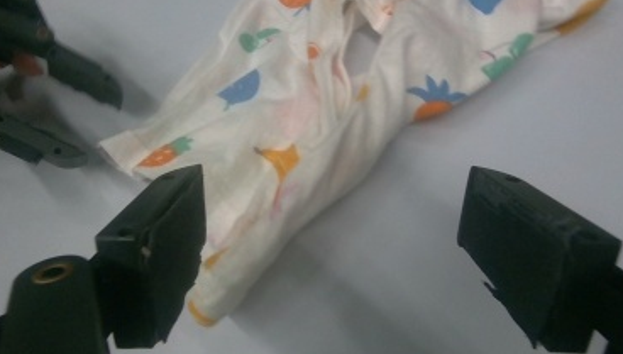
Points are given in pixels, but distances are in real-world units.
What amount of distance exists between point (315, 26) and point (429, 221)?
0.136 metres

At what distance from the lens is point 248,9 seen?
0.253 m

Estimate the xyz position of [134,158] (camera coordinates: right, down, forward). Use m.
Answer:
(-0.096, -0.010, 0.195)

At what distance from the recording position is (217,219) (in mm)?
166

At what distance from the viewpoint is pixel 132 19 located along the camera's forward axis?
0.276 m

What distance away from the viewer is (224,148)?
18.5 cm

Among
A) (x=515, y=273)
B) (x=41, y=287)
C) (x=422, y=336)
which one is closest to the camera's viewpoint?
(x=41, y=287)

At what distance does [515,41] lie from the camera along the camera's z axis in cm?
18.7

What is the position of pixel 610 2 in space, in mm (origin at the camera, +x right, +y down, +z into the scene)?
(164, -96, 207)

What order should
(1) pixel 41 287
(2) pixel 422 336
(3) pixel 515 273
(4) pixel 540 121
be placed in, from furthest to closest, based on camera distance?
(4) pixel 540 121 → (2) pixel 422 336 → (3) pixel 515 273 → (1) pixel 41 287

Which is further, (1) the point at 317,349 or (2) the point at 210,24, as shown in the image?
(2) the point at 210,24

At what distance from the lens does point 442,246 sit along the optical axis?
15.5 cm

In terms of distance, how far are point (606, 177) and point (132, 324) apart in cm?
18.4

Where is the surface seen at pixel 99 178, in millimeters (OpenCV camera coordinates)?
(-120, 1, 201)

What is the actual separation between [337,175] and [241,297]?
2.58 inches

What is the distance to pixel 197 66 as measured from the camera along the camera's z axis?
235 mm

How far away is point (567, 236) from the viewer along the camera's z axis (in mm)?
67

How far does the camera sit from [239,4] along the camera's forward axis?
25.9 centimetres

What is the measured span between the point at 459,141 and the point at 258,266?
0.110 m

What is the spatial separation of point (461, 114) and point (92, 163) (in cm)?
20.4

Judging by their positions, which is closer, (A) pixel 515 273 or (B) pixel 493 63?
(A) pixel 515 273

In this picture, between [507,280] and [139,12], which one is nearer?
[507,280]

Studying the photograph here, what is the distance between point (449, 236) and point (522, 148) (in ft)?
0.185
